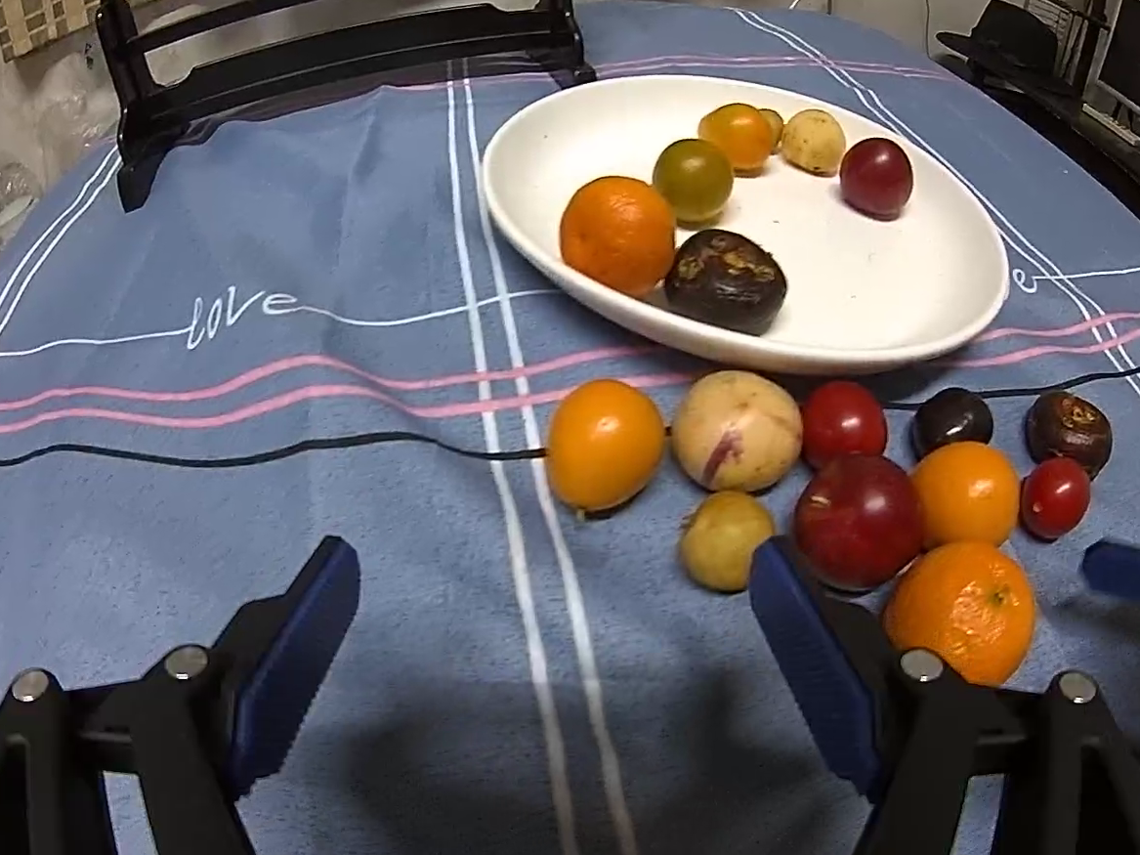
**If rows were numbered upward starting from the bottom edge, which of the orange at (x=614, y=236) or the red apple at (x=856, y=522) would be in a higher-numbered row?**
the orange

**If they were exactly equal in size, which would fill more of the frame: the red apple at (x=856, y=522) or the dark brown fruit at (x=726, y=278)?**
the red apple

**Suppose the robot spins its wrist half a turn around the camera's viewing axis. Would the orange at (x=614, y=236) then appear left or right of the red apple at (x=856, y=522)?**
right

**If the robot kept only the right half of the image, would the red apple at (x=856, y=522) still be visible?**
yes

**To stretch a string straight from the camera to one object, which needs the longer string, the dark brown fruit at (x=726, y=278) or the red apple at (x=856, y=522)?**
the dark brown fruit

